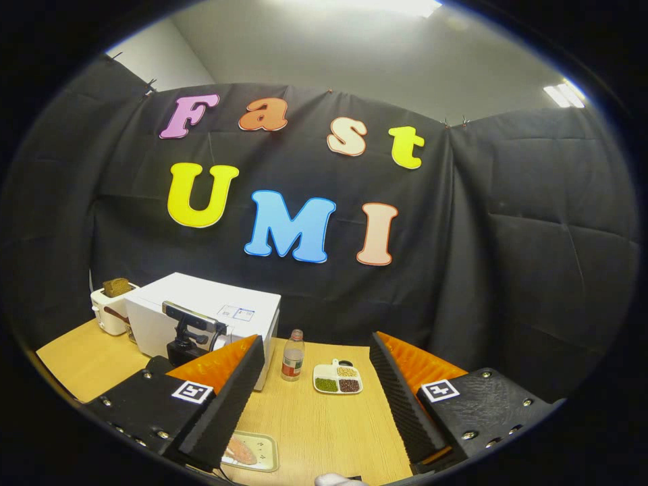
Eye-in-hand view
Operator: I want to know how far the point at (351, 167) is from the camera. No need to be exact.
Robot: Approximately 890 millimeters.
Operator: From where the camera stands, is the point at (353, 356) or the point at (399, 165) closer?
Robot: The point at (353, 356).
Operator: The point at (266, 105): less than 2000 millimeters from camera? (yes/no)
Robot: Yes.
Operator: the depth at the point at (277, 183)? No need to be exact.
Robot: Approximately 851 millimeters.
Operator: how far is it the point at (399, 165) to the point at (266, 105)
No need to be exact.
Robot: Approximately 716 millimeters.
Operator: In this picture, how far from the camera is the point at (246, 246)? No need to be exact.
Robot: Approximately 844 millimeters.
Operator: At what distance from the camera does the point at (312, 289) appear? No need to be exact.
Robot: Approximately 884 millimeters.
